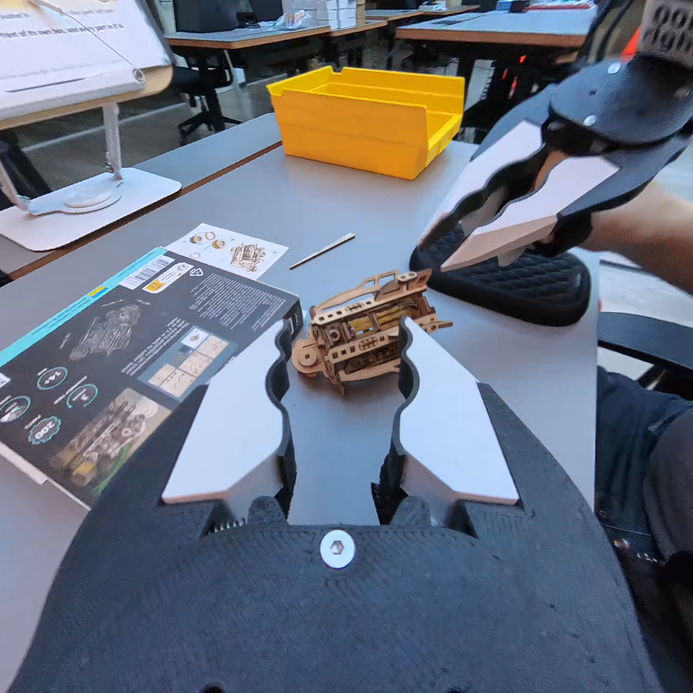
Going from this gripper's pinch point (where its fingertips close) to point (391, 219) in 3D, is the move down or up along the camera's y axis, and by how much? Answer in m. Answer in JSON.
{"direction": "up", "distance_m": 0.165}

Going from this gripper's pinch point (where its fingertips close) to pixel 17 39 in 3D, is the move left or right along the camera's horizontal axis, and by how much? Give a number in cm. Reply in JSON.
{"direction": "left", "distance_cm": 32.7}

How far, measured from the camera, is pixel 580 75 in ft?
0.59

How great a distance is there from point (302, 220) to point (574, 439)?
0.39m

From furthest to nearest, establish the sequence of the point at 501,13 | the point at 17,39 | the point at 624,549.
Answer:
the point at 501,13 → the point at 17,39 → the point at 624,549

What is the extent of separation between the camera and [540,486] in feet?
0.21

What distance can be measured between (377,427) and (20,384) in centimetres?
25.0

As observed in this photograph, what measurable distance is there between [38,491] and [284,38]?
2.84 m

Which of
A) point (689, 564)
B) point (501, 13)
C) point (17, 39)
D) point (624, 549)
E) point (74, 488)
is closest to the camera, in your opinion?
point (74, 488)

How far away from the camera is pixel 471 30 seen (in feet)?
3.98

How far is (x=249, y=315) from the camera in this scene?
0.783 ft

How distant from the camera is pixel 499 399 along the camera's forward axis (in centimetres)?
8.6

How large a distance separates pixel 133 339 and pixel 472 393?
243 millimetres

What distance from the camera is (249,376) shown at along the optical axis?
9.5 cm

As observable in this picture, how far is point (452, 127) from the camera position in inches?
20.46

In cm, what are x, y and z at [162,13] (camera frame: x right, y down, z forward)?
(-217.3, -393.9, 344.3)

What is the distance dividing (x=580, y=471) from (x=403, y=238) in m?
0.30

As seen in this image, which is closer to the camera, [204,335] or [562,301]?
[204,335]

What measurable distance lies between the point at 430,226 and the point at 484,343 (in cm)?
13.4

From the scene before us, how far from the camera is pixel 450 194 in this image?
189 mm

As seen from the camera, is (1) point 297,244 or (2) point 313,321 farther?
(1) point 297,244

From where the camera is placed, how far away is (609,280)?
4.829 ft

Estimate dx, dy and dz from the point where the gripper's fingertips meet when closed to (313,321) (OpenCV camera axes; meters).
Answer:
(-0.020, -0.002, 0.033)

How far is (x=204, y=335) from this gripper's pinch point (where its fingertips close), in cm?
13.2

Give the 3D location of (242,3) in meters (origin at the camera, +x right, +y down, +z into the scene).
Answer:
(-1.513, -4.962, 4.210)

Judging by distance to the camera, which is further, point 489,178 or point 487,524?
point 489,178

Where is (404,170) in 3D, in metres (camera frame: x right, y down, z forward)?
(0.096, -0.294, 0.484)
